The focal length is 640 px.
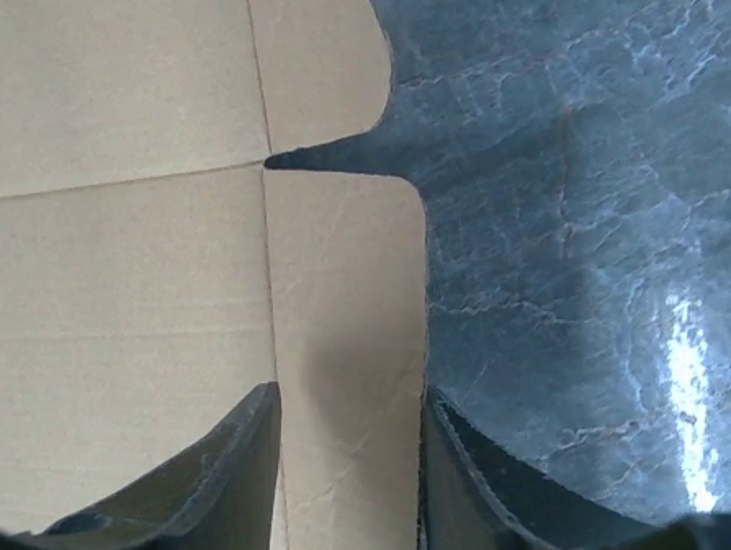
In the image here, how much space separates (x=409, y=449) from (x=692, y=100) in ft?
0.390

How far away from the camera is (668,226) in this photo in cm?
17.9

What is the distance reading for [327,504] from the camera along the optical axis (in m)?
0.159

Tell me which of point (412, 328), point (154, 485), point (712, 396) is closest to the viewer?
point (154, 485)

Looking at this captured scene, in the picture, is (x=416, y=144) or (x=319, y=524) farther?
(x=416, y=144)

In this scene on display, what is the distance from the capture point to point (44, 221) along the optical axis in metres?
0.183

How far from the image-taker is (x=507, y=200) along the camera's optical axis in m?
0.192

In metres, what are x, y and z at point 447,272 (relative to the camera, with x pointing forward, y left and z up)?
(0.201, -0.025, 0.001)

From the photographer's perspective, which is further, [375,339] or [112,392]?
[112,392]

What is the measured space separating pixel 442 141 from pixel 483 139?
0.041 ft

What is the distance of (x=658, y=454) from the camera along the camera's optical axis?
18.6cm

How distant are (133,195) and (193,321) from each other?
0.124 feet

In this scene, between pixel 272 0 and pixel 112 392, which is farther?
pixel 112 392

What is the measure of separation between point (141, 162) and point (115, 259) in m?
0.028

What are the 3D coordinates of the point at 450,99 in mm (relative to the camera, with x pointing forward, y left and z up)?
(194, -25, 52)

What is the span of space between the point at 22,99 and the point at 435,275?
0.130m

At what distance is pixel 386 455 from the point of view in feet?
0.496

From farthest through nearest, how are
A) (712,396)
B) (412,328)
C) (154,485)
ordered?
1. (712,396)
2. (412,328)
3. (154,485)

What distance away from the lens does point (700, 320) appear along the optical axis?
0.585 feet

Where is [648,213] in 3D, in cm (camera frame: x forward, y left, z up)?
(18.0, -7.9, 1.7)

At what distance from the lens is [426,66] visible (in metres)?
0.196

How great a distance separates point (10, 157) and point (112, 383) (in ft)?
0.234

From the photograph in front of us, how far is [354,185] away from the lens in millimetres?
151
